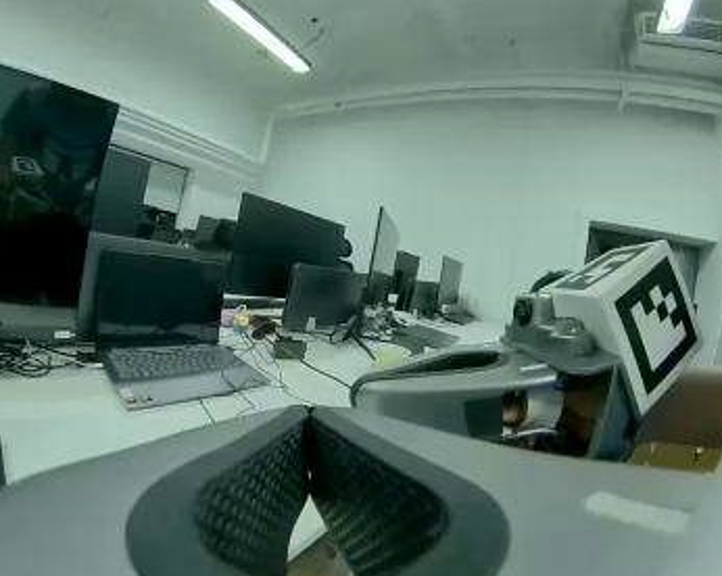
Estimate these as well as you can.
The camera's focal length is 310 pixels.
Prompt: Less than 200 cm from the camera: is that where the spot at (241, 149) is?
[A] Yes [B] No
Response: B

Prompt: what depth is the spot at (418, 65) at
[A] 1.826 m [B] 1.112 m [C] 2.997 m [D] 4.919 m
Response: C

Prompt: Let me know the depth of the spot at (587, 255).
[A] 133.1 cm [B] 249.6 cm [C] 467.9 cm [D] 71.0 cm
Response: B

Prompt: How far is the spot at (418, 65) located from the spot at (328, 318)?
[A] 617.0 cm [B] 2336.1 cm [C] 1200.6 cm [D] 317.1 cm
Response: D

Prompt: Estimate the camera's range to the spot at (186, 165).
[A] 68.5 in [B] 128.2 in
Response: B

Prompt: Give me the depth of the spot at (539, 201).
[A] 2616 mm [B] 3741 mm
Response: A

